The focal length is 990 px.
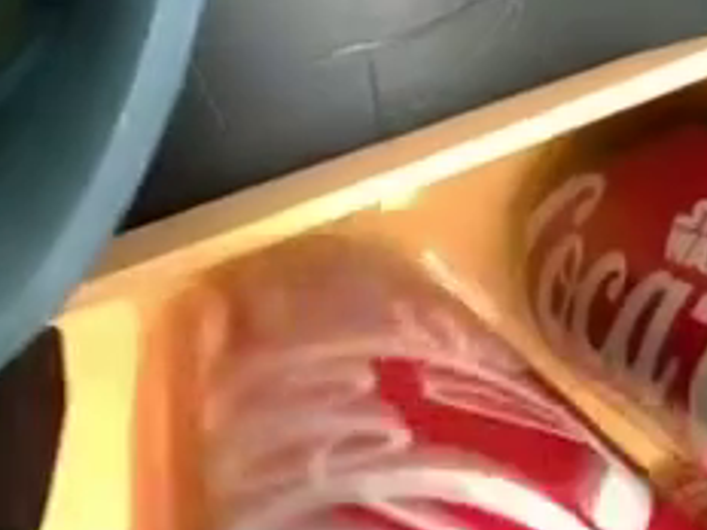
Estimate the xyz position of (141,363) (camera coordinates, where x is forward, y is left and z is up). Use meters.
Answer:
(0.180, 0.039, -0.018)

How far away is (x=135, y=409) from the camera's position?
182 mm

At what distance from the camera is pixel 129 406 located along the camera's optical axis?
0.597 feet

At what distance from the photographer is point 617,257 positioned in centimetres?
14.4

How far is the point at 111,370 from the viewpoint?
179 millimetres

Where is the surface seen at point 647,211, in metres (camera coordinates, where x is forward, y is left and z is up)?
(0.141, -0.041, 0.008)

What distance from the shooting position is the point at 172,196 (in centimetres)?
18.0

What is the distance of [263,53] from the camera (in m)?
0.18

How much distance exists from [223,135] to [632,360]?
83 mm

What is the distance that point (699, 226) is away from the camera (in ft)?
0.43

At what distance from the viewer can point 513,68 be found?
0.613ft

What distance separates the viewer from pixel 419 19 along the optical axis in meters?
0.18

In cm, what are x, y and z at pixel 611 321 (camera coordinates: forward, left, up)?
(14.4, -3.6, -0.8)

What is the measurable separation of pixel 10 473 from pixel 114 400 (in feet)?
0.30

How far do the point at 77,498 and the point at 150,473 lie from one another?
0.01 metres
